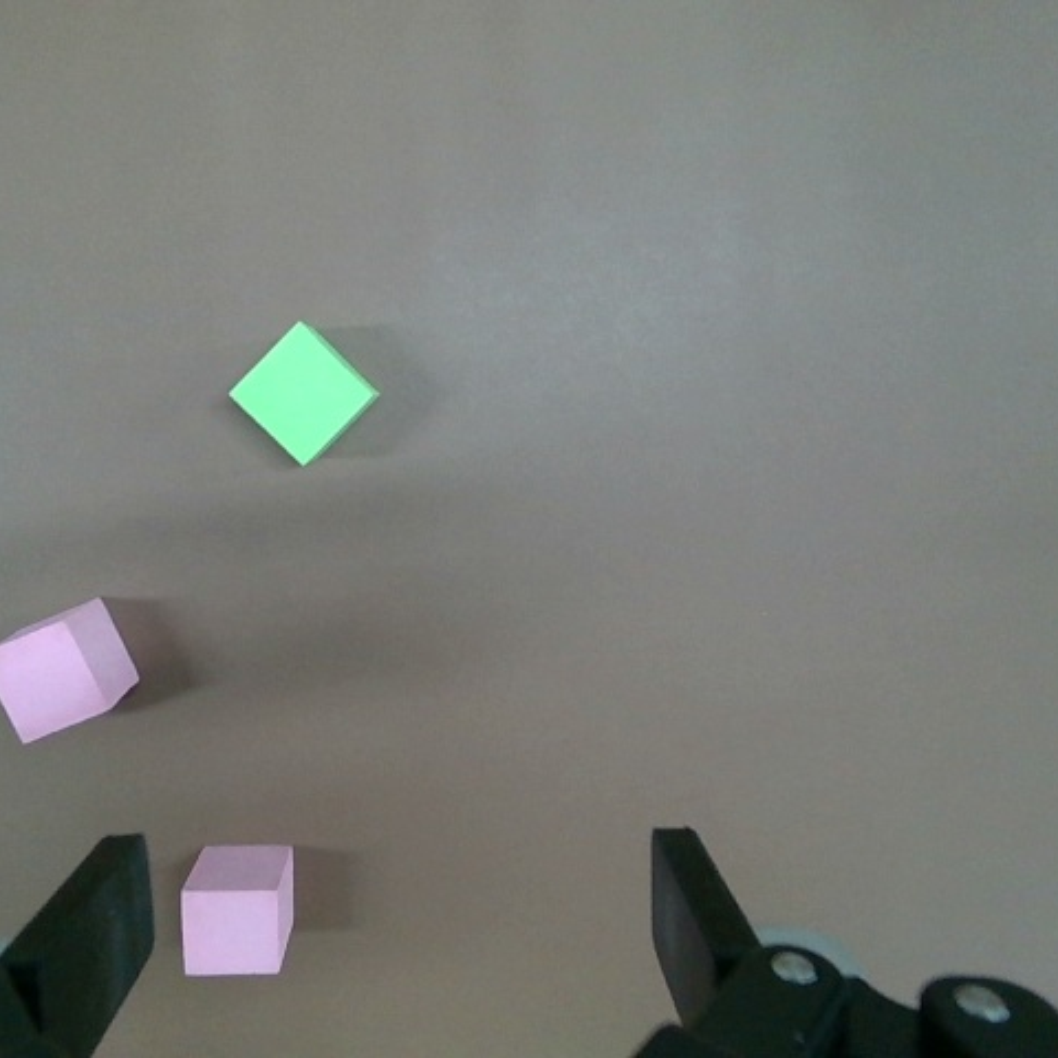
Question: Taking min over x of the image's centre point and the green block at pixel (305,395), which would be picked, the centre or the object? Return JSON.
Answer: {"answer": "the object"}

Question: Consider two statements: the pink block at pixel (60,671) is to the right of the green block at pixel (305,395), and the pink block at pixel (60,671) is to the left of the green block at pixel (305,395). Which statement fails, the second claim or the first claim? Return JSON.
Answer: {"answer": "the first claim"}

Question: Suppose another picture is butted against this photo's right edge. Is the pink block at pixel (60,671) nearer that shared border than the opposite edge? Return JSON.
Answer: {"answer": "no"}

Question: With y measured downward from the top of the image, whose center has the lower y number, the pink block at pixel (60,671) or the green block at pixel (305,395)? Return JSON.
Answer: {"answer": "the green block"}

